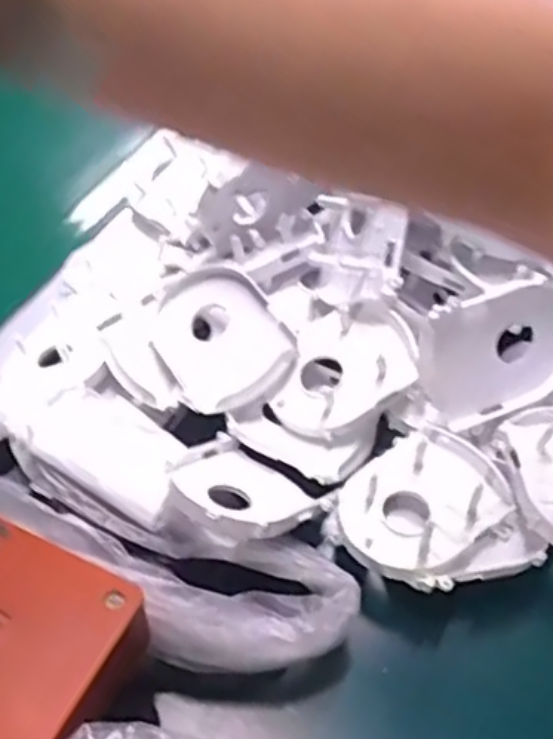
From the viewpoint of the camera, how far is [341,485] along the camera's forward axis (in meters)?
0.44

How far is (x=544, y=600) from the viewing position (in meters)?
0.43

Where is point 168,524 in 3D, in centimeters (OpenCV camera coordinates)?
(-5.4, 7.7, 41.5)

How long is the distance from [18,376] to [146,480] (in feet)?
0.37

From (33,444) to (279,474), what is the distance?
13.1 centimetres

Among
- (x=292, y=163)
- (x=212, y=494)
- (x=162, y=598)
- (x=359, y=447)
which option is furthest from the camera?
(x=359, y=447)

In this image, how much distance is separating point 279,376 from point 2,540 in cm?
17.7

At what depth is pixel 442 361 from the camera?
0.45 metres

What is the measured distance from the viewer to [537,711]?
411mm

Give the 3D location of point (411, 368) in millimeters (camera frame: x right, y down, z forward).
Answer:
(71, 0, 458)

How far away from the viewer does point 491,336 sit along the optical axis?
45.0cm

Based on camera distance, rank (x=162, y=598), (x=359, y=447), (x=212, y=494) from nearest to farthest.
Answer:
(x=162, y=598) < (x=212, y=494) < (x=359, y=447)

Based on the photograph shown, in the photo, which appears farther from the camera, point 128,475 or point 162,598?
point 128,475

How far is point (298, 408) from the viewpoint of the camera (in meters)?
0.46

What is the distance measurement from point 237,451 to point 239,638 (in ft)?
0.39

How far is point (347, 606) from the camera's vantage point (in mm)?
380

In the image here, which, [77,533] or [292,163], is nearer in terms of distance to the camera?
[292,163]

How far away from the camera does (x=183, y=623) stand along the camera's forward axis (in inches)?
14.55

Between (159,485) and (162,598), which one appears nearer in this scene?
(162,598)

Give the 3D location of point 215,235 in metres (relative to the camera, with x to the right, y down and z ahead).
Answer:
(-0.038, -0.082, 0.527)

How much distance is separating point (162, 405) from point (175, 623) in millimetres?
138

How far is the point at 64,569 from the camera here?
0.35 meters

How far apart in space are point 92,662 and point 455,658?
0.626 feet
